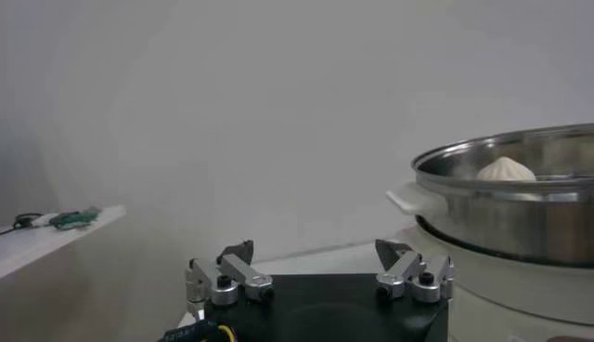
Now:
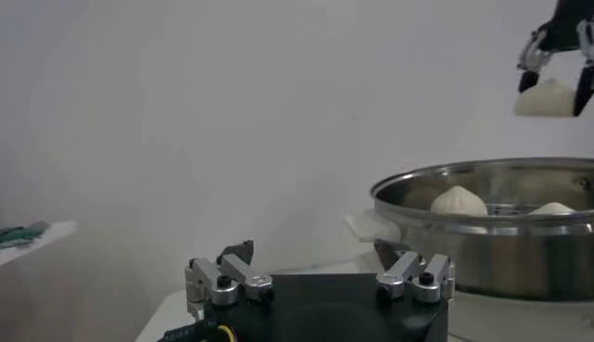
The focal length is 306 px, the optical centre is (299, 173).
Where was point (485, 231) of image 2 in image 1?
[540, 198]
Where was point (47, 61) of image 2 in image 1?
[91, 54]
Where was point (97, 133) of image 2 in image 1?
[139, 120]
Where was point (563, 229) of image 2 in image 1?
out of view
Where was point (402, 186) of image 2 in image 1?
[445, 158]
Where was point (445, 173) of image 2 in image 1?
[490, 144]
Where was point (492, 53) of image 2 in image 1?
[541, 13]
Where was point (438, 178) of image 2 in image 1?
[483, 150]
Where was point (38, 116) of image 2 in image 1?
[86, 107]
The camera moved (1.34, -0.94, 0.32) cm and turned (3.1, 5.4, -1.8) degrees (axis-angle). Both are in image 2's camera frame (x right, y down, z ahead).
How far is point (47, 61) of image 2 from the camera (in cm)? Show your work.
Match in image 1: (91, 54)
Lens distortion: small
With the camera's turn undone = (91, 54) rotated by (-3.1, -5.4, 1.8) degrees = (55, 58)
Parallax in x = 55 - 47 = 8 px, too small to triangulate
Depth by eye ≈ 61.8 cm
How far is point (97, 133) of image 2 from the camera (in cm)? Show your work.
Match in image 1: (139, 120)
Lens distortion: small
With the camera's turn undone = (139, 120) rotated by (-3.1, -5.4, 1.8) degrees = (103, 129)
Parallax in x = 103 - 97 = 6 px, too small to triangulate
Depth by eye ≈ 64.4 cm
